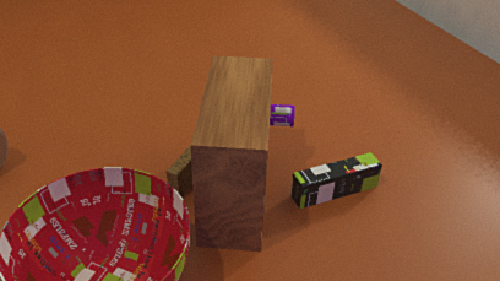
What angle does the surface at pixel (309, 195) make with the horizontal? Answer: 90°
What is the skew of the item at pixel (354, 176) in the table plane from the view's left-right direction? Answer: 23°
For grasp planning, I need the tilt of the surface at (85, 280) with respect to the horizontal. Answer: 0°
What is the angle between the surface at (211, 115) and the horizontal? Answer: 0°
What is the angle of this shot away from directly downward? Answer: 52°
